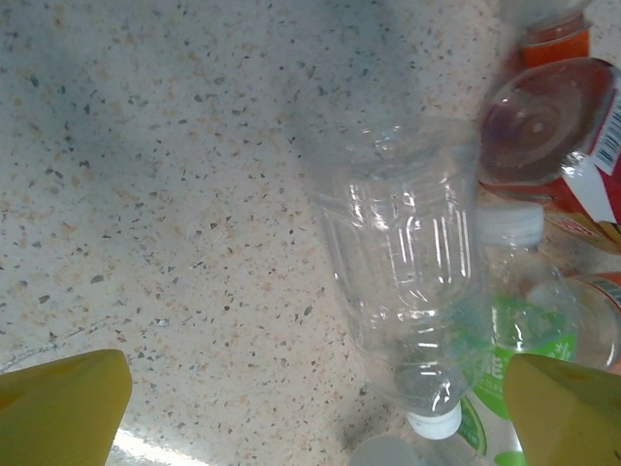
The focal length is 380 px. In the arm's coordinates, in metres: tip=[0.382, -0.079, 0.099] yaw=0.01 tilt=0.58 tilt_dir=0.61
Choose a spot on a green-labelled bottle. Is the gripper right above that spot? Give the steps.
Green-labelled bottle: pixel (514, 335)
Where the gripper would land: (225, 282)
Error right in the picture ≈ 0.126 m
Error up in the picture ≈ -0.030 m
Picture right, in the arm's axes = (cos(yaw), sin(yaw)) = (cos(0.01), sin(0.01)) = (1.000, 0.010)
Picture up, in the arm's axes = (-sin(yaw), cos(yaw)) = (-0.010, 1.000)
Move = error right × picture right + error up × picture up = 0.126 × (1.000, 0.010) + (-0.030) × (-0.010, 1.000) = (0.126, -0.029) m
New position = tip + move = (0.382, -0.079) + (0.126, -0.029) = (0.508, -0.108) m
Distance to move = √(0.126² + (-0.029)²) = 0.129 m
Lined up (within 0.02 m)? 0.129 ≥ 0.02, so no
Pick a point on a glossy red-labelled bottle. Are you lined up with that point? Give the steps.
Glossy red-labelled bottle: pixel (572, 136)
Where the gripper would land: (225, 282)
Error right in the picture ≈ 0.142 m
Error up in the picture ≈ 0.064 m
Picture right, in the arm's axes = (cos(yaw), sin(yaw)) = (cos(0.01), sin(0.01)) = (1.000, 0.010)
Picture up, in the arm's axes = (-sin(yaw), cos(yaw)) = (-0.010, 1.000)
Move = error right × picture right + error up × picture up = 0.142 × (1.000, 0.010) + 0.064 × (-0.010, 1.000) = (0.141, 0.065) m
New position = tip + move = (0.382, -0.079) + (0.141, 0.065) = (0.523, -0.014) m
Distance to move = √(0.141² + 0.065²) = 0.155 m
Lined up (within 0.02 m)? 0.155 ≥ 0.02, so no
